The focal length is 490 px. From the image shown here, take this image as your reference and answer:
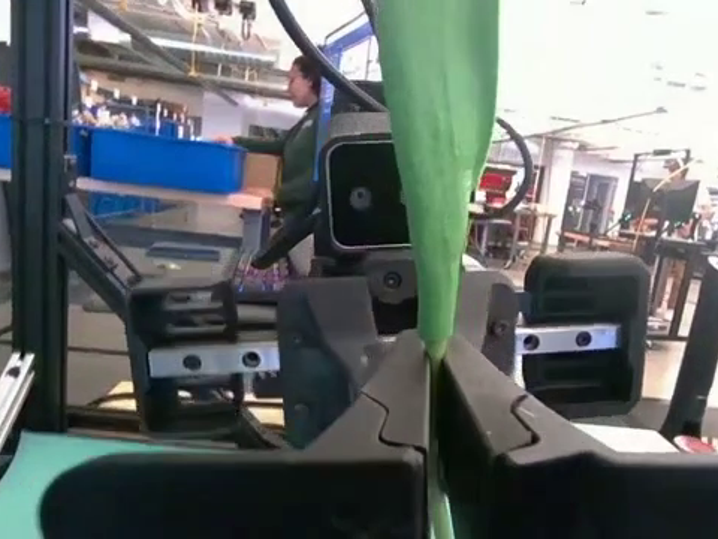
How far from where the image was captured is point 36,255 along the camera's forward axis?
0.446 meters

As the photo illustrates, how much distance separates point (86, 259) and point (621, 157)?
14.922 ft

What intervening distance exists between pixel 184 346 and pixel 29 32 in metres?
0.392

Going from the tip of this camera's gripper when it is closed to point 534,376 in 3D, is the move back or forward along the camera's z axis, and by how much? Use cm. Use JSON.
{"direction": "forward", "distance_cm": 7.3}

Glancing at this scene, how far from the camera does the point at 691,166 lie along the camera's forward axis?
3.893m

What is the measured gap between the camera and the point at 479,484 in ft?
0.220

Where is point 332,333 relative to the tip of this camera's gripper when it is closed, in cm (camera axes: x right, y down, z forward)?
(-2.4, 0.2, 5.2)

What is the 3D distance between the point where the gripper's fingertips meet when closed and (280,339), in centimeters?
7.6

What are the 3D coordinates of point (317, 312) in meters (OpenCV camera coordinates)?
(-0.013, 0.014, 0.163)

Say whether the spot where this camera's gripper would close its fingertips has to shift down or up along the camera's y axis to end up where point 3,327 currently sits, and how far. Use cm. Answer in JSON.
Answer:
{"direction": "down", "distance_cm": 28.3}

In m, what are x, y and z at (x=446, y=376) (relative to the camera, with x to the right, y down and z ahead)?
(0.015, 0.019, 0.084)

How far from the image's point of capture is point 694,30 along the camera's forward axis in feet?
12.116

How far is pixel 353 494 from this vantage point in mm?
34

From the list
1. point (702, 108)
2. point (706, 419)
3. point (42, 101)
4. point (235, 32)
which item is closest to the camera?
point (42, 101)

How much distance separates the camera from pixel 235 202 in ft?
6.767

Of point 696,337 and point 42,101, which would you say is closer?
point 42,101

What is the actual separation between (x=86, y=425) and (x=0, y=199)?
3316 mm

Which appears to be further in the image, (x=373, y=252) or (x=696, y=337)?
(x=696, y=337)

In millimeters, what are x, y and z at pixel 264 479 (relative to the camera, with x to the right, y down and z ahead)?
(-7, 15, 34)

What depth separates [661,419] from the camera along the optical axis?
8.575 ft

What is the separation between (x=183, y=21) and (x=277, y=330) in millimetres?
4991

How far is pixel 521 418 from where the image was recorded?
0.065m

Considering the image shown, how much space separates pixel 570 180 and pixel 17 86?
4.515 meters

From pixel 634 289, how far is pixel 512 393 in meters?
0.134

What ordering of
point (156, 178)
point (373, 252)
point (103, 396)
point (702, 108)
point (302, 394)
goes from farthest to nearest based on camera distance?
point (702, 108), point (156, 178), point (103, 396), point (373, 252), point (302, 394)

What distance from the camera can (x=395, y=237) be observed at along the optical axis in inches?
8.11

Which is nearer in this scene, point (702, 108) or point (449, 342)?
point (449, 342)
